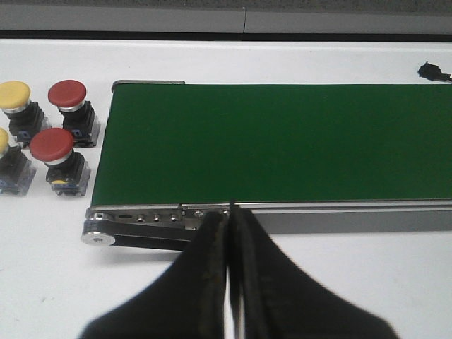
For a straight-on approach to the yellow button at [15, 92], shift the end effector 21.8 centimetres left and 0.5 centimetres up.
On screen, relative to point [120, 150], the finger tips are lower.
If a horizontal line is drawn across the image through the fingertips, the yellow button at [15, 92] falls above it.
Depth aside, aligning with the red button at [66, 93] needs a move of 16.4 centimetres left and 0.3 centimetres up.
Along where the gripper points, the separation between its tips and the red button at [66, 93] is 27.4 centimetres.
